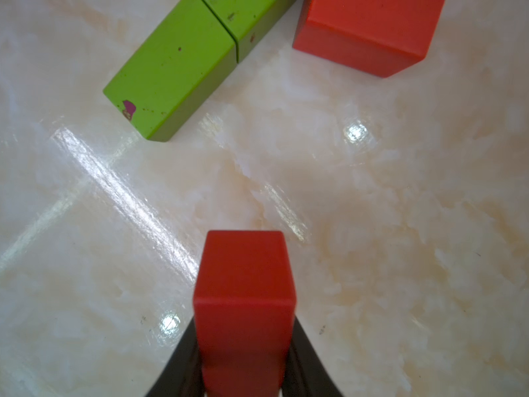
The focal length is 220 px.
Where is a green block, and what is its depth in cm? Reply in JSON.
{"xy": [184, 60], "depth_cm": 10.5}
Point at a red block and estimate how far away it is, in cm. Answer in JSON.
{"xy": [374, 36], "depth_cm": 10.5}
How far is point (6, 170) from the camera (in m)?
0.14
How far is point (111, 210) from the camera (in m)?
0.15
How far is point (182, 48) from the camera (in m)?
0.10
